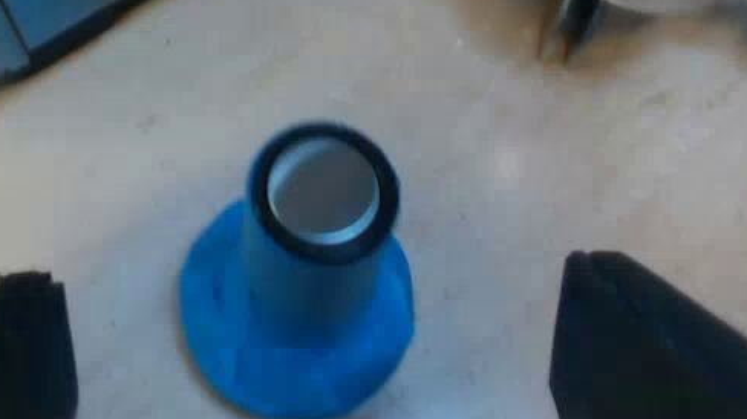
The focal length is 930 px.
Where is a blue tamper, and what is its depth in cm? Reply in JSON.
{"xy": [296, 288], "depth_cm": 15.2}
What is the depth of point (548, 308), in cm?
21.2
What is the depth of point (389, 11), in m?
0.25
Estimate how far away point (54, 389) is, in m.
0.11
